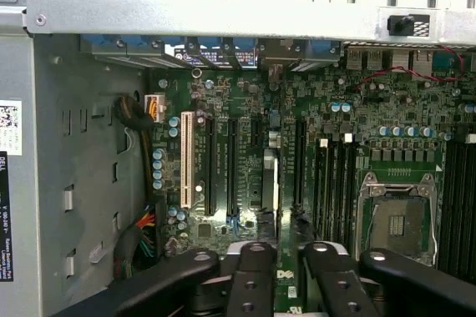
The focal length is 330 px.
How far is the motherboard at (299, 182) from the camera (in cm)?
30.8
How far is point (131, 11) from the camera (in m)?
0.14
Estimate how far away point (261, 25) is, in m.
0.15
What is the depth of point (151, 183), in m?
0.30
